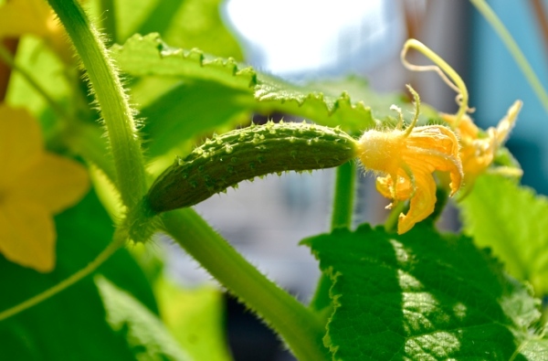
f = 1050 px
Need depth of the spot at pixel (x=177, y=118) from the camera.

0.345m

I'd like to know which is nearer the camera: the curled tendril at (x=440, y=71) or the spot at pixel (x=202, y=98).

the curled tendril at (x=440, y=71)

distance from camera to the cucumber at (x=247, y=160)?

0.224m

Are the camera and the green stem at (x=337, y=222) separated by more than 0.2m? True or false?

true

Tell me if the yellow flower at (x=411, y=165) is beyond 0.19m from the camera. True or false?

true

